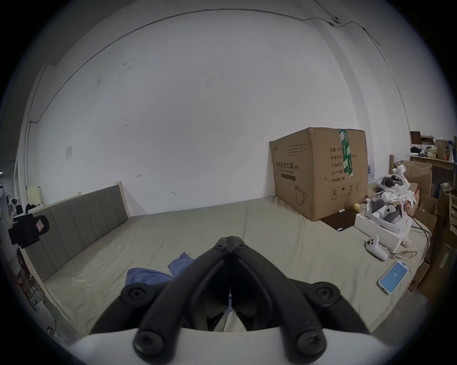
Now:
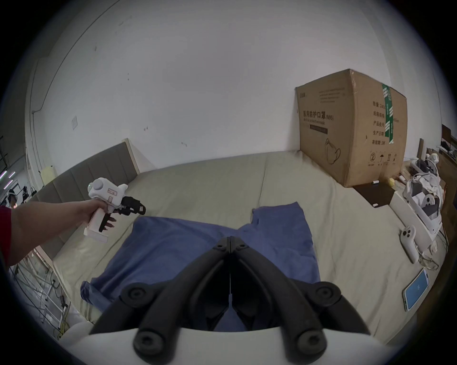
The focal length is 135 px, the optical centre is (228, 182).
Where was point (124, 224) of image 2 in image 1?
[125, 261]
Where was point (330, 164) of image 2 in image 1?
[300, 204]
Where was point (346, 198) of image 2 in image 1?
[313, 229]
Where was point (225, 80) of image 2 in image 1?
[211, 138]
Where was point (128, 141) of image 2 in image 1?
[121, 184]
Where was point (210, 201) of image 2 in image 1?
[203, 243]
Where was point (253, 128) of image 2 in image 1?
[234, 180]
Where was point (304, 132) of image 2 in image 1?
[278, 180]
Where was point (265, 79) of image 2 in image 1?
[244, 136]
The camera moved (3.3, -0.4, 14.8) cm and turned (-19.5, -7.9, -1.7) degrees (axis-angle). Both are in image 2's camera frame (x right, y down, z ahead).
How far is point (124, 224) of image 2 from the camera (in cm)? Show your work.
In image 1: (125, 261)
Lens distortion: too large to triangulate
Depth by eye ~ 47.2 cm
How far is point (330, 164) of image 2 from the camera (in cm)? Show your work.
In image 1: (300, 204)
Lens distortion: too large to triangulate
Depth by eye ~ 56.1 cm
